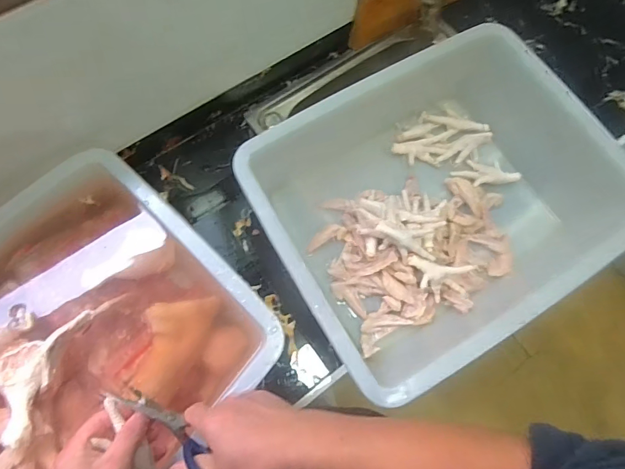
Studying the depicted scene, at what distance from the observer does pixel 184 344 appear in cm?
57.3

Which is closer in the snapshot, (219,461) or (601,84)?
(219,461)

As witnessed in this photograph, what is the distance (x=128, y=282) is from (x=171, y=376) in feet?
0.46

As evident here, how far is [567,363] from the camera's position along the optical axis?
1.41 metres

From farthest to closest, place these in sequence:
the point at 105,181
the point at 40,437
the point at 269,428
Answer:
the point at 105,181 → the point at 40,437 → the point at 269,428

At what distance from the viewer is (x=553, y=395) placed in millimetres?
1331

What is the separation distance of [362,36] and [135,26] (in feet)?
1.48

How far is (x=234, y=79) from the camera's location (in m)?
0.65

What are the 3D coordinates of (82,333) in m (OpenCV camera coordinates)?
(-0.296, 0.125, 0.554)

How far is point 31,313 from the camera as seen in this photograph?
20.72 inches

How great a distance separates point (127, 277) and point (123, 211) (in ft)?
0.33

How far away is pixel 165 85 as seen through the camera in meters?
0.55

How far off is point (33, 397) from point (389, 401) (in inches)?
16.16

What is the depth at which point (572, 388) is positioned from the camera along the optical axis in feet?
4.59

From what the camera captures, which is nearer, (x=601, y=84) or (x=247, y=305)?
(x=247, y=305)

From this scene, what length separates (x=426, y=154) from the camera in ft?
2.45

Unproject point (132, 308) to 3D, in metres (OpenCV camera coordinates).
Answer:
(-0.246, 0.099, 0.589)

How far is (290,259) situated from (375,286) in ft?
0.58

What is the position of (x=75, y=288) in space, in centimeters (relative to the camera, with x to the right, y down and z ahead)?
(-31.1, 6.9, 56.1)

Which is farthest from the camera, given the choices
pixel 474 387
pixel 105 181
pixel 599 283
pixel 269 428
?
pixel 599 283

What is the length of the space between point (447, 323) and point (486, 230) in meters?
0.17

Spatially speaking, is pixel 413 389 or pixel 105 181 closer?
pixel 413 389

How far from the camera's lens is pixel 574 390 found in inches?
55.07
